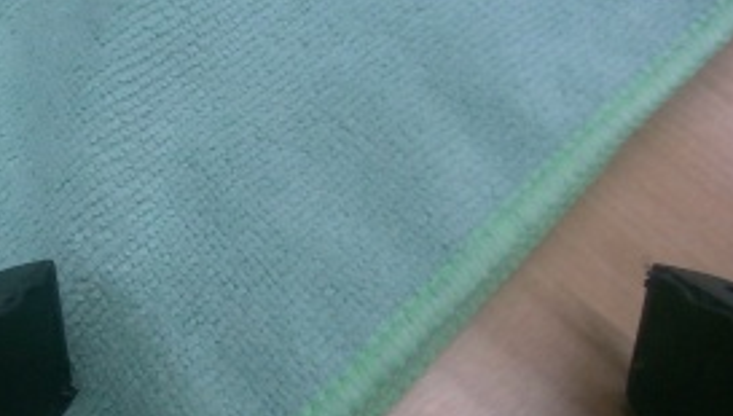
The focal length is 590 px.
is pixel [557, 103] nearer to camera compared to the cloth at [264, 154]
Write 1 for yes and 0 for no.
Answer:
0
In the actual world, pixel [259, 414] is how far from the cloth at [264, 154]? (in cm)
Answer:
Roughly 4 cm.
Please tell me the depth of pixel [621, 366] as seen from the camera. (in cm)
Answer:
It's 10 cm away.
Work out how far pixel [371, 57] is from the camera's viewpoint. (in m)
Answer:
0.11 m, roughly.
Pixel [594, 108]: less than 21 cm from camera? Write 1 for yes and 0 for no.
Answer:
1
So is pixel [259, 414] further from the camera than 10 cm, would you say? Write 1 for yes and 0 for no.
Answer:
0
